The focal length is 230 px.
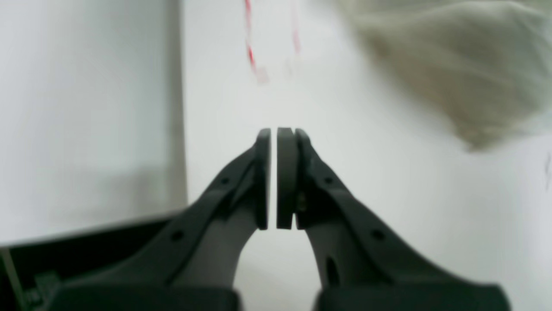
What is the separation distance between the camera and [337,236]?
0.073 metres

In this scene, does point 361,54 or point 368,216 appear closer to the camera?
point 368,216

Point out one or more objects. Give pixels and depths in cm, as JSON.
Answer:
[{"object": "T-shirt", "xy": [465, 65], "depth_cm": 22.1}]

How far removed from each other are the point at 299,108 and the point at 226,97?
129 millimetres

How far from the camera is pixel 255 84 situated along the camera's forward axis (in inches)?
13.42

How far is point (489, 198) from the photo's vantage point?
208 millimetres

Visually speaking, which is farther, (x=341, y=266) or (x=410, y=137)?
(x=410, y=137)

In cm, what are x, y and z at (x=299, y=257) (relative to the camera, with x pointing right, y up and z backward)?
(2.5, -12.7, -29.8)

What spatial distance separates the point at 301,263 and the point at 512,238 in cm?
21.0

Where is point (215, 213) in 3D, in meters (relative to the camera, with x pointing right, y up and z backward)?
(-0.020, -0.017, -0.070)

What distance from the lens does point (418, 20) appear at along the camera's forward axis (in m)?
0.244

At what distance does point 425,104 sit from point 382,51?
0.251 ft

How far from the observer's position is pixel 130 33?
0.418 m

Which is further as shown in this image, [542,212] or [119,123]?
[119,123]

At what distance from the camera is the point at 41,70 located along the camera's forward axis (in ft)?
1.128

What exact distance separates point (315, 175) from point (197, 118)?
35.2cm

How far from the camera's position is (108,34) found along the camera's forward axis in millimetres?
398

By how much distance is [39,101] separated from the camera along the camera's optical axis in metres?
0.349
